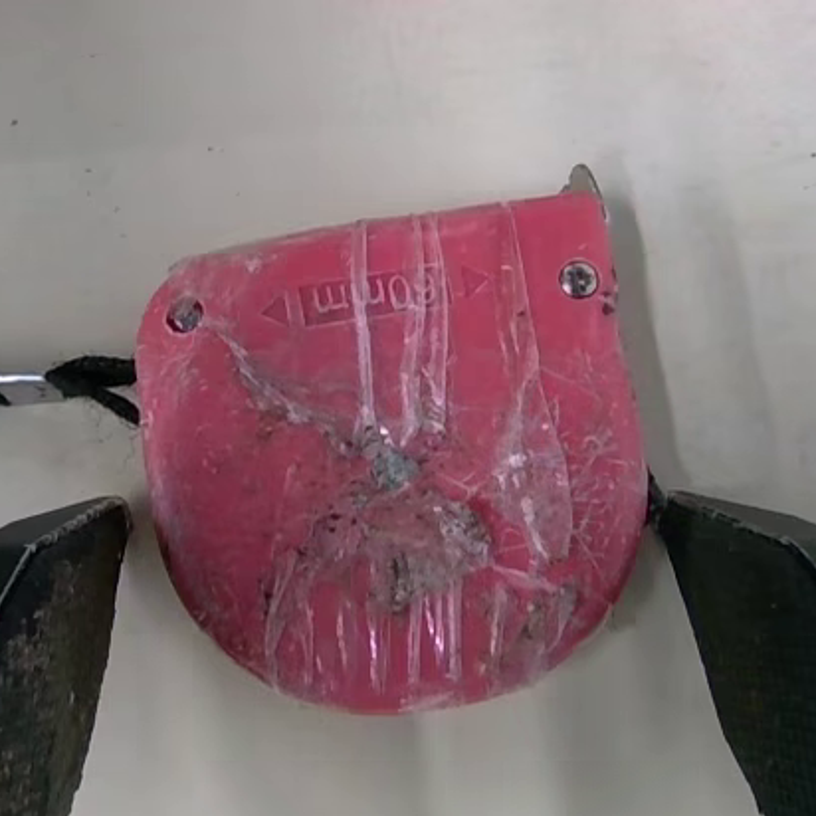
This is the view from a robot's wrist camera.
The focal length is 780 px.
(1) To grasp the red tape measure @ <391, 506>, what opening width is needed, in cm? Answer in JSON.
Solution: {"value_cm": 5.7}
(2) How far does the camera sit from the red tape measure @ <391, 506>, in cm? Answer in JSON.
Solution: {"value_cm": 8.6}
